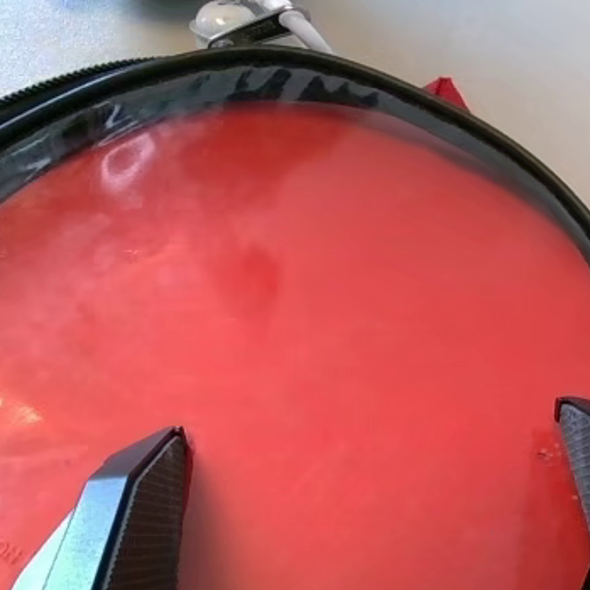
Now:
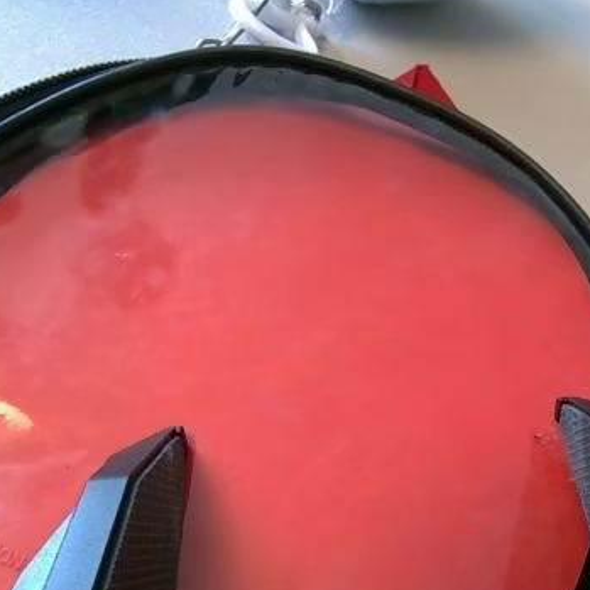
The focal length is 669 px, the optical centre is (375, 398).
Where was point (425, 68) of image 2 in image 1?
[447, 80]
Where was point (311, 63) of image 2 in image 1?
[333, 65]
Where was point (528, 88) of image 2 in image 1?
[549, 104]
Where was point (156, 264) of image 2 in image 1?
[167, 264]
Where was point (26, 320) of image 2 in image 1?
[35, 314]
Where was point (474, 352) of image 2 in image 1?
[479, 368]
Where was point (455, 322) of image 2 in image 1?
[462, 337]
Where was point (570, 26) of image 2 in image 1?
out of view
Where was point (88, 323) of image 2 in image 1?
[96, 320]
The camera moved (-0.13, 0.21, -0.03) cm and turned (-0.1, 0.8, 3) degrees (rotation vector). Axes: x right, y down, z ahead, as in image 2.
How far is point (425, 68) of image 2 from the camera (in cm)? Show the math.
Match in image 1: (447, 80)
Lens distortion: small
Corrected for the turn = (447, 80) rotated by (0.1, -0.8, -3) degrees = (421, 76)
Disparity in y = 76 - 68 = 8 px, too small to triangulate
Depth ~ 16.9 cm
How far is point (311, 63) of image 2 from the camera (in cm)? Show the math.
Match in image 1: (333, 65)
Lens distortion: small
Corrected for the turn = (333, 65) rotated by (0.1, -0.8, -3) degrees = (306, 66)
Disparity in x = 306 - 311 = -5 px, too small to triangulate
Depth ~ 15.8 cm
